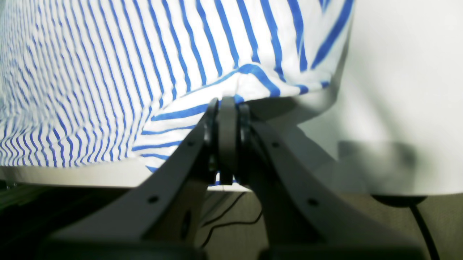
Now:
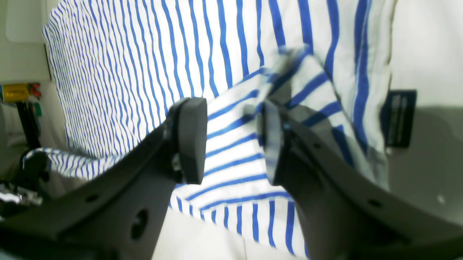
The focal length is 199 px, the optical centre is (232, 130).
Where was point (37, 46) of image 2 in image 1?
out of view
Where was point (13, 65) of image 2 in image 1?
out of view
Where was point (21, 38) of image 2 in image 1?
out of view
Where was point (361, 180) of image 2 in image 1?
on the gripper
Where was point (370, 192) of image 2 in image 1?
on the gripper
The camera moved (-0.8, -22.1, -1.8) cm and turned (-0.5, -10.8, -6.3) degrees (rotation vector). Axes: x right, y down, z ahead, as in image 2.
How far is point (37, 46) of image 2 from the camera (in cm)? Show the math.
Match in image 1: out of view, so can't triangulate
Depth by eye ≈ 50.3 cm
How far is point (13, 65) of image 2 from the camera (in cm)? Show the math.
Match in image 1: out of view, so can't triangulate
Depth by eye ≈ 47.6 cm
